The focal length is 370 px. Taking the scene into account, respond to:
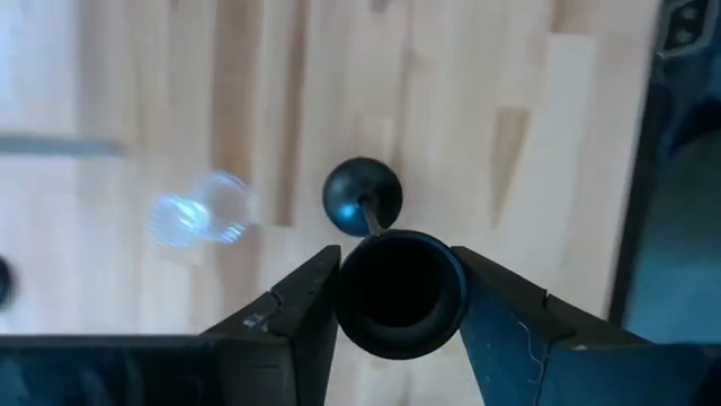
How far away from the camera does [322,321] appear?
79 mm

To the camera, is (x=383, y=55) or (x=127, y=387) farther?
(x=383, y=55)

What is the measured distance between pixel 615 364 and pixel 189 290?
1.261ft

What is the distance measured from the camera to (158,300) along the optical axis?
364 mm

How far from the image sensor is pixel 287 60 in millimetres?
343

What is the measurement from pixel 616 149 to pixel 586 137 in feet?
0.105

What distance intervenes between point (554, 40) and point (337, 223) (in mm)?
267

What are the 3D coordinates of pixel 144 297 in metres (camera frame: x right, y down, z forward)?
(-0.219, 0.091, 0.364)

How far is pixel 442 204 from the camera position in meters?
0.353

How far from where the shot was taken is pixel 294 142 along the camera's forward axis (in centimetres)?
35.0

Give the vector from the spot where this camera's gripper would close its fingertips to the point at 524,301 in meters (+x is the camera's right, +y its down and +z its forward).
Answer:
(0.021, -0.001, -0.040)

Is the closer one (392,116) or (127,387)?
(127,387)

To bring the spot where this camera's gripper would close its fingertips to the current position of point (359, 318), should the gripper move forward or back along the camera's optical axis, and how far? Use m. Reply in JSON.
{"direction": "back", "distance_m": 0.019}

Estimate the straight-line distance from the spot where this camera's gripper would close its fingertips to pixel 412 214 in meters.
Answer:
0.247

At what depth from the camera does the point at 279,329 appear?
6.1 centimetres

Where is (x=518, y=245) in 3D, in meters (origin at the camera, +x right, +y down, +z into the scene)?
(0.152, 0.038, 0.355)

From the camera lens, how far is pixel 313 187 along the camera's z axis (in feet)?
1.159

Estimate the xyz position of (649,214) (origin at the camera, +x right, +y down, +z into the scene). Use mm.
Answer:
(279, 8, 351)

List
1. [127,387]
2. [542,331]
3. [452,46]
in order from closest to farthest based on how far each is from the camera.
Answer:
[127,387], [542,331], [452,46]

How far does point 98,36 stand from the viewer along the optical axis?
34.2 centimetres

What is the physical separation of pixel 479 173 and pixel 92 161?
14.76 inches

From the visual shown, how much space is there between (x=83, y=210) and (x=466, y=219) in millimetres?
376

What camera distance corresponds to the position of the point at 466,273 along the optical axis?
0.294ft

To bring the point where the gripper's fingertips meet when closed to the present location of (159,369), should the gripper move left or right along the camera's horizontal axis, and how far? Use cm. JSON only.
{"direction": "left", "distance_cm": 3.0}

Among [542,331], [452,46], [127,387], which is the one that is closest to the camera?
[127,387]

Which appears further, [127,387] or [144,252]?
[144,252]

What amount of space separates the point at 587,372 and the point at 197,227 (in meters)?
0.364
